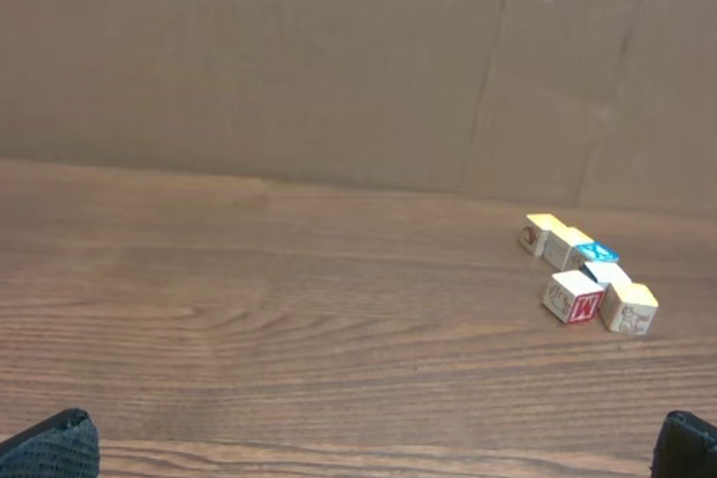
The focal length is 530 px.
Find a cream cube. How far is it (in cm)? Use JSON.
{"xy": [629, 307], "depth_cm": 41.3}
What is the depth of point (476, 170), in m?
0.624
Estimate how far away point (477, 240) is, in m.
0.536
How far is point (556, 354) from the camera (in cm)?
39.0
